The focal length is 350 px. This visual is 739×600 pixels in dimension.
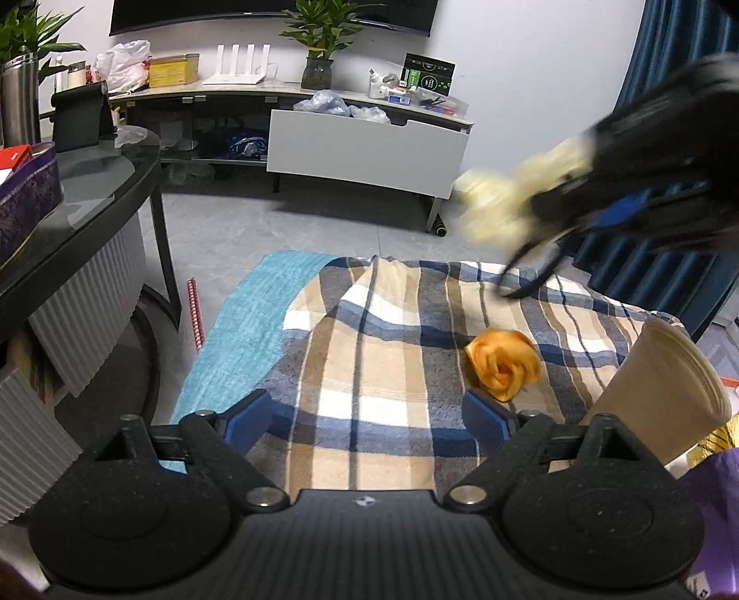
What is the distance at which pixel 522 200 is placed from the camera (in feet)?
0.556

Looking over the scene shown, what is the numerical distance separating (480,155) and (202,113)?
1.181 meters

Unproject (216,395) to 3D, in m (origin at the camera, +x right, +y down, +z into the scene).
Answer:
(-0.091, 0.048, 0.190)

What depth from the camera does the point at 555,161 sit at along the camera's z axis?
0.508ft

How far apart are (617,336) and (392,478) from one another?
0.317 meters

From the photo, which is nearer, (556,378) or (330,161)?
(556,378)

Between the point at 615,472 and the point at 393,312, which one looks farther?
the point at 393,312

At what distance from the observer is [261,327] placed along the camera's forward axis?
0.236 meters

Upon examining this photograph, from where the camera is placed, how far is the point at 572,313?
1.106 feet

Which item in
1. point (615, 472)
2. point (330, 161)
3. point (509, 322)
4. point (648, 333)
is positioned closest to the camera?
point (615, 472)

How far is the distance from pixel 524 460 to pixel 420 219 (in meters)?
1.327

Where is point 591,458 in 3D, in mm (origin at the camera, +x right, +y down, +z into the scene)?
(55, 35, 66)

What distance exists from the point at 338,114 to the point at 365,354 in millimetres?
896

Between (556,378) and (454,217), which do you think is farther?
(454,217)

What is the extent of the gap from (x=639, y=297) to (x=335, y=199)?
121.7 centimetres

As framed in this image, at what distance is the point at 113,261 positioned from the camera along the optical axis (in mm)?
341

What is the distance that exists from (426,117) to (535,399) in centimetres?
99.4

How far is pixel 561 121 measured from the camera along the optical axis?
1.213m

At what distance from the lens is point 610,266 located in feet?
3.706

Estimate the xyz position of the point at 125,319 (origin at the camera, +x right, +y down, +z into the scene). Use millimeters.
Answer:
(-329, 5, 384)

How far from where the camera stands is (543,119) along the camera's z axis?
4.021ft

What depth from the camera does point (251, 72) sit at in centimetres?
105.7

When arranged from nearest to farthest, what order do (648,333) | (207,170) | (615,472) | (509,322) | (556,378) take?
(615,472) < (648,333) < (556,378) < (509,322) < (207,170)
